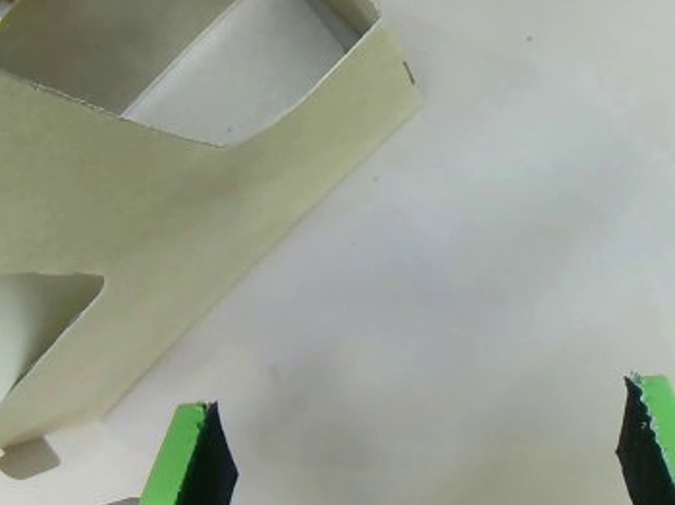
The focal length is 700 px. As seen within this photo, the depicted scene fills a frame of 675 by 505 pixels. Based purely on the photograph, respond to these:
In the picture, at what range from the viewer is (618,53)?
0.227 meters

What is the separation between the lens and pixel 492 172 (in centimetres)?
23.7

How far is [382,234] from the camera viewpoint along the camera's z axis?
245mm

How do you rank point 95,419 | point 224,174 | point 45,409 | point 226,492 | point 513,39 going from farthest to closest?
point 95,419 > point 513,39 > point 45,409 > point 224,174 > point 226,492

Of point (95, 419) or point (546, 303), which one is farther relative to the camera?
point (95, 419)

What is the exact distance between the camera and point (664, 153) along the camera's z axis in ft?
0.728

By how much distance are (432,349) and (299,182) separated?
0.075 metres

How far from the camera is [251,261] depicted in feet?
0.820

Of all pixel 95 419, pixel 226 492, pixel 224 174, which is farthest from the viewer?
pixel 95 419

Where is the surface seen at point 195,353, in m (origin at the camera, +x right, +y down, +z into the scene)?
(-0.054, 0.038, 0.261)

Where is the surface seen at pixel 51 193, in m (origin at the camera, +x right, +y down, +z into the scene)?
(-0.056, -0.011, 0.129)

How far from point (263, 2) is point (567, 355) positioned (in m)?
0.173

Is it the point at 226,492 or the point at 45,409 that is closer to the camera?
the point at 226,492

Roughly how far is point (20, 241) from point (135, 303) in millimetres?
69

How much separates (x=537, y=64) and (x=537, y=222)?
0.057 m

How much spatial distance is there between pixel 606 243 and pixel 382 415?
9.9 centimetres

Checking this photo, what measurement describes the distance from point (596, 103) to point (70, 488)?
26.0 centimetres

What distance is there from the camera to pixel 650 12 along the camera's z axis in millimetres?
224

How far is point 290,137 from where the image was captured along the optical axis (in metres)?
0.183

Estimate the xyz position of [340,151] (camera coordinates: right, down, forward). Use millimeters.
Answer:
(1, -32, 220)

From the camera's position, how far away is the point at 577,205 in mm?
229

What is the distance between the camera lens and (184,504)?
113 mm

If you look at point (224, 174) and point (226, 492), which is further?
point (224, 174)
